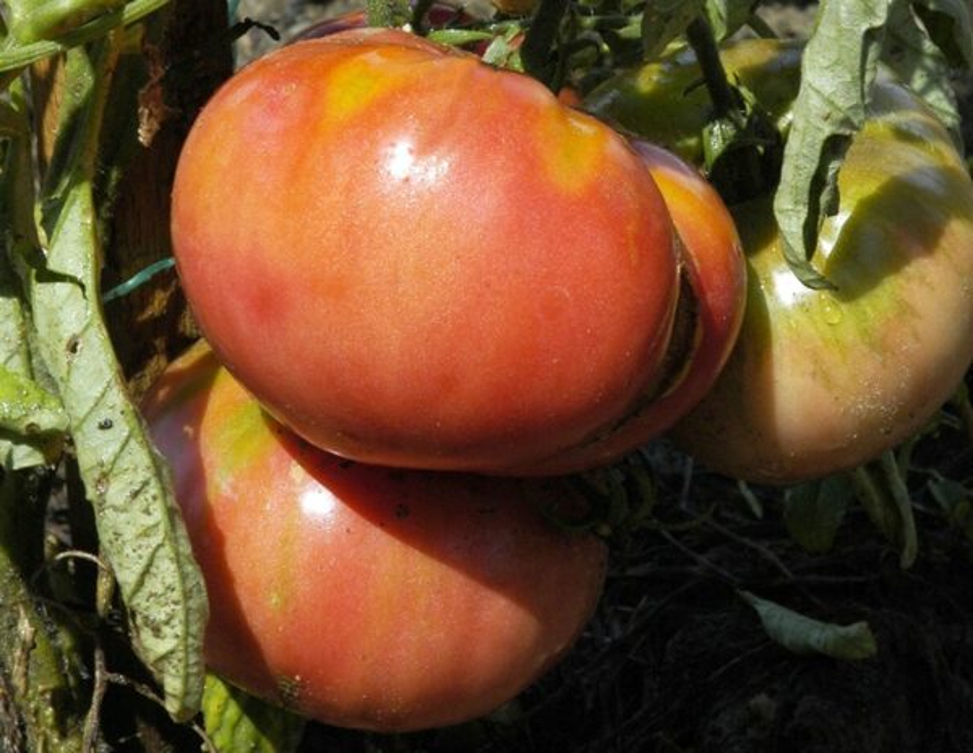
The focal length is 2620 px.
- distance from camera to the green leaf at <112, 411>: 52.6 cm.
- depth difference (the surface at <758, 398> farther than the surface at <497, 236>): 8.4 cm.
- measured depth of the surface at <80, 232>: 54.7 cm.
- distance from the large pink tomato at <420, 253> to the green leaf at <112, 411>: 8.0 cm.
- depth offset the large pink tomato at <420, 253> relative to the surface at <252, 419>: -7.5 cm.
